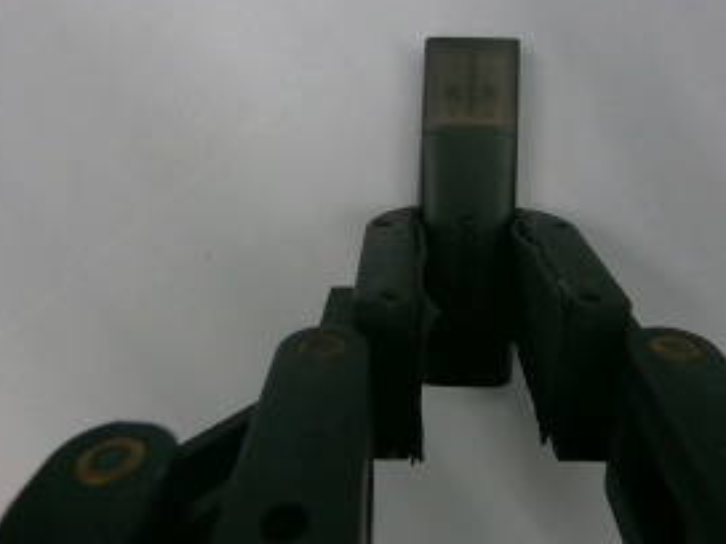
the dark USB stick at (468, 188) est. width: 1.4 cm.
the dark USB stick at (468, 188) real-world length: 5.2 cm.
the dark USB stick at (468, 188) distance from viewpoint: 8.5 cm.
